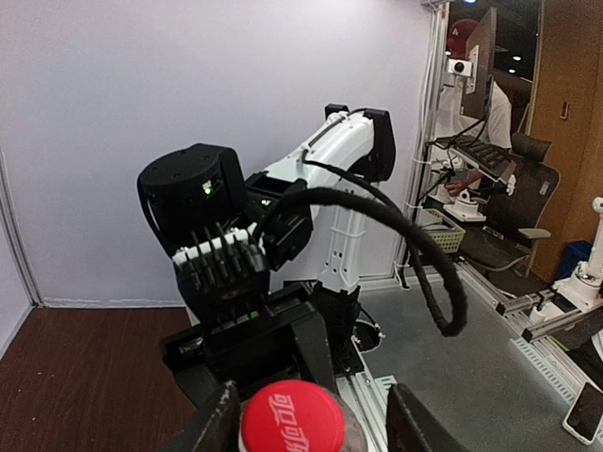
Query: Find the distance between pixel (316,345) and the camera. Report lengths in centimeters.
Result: 16.6 cm.
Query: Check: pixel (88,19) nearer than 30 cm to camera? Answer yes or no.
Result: No.
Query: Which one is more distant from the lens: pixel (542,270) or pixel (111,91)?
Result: Pixel (542,270).
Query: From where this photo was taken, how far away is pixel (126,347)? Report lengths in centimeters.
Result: 54.8 cm.
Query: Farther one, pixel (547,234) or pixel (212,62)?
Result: Pixel (547,234).
